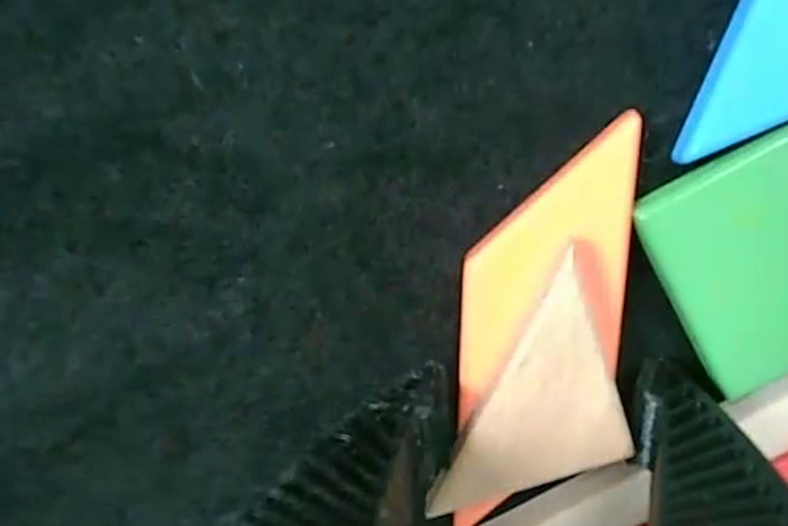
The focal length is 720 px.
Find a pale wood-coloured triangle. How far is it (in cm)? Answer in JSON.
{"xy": [544, 402], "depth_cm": 11.1}
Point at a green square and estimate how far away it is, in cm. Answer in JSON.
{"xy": [780, 250], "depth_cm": 11.1}
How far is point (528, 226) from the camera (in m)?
0.109
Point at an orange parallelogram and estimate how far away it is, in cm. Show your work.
Location: (551, 217)
Endpoints: (463, 260), (625, 278)
Span in pixels = sqrt((625 - 463)^2 + (278 - 260)^2) = 163 px
True span ≈ 2.5 cm
Depth = focal length * true span / span in pixels = 720 * 2.5 / 163 = 11.0 cm
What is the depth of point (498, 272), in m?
0.112
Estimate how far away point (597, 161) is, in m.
0.107
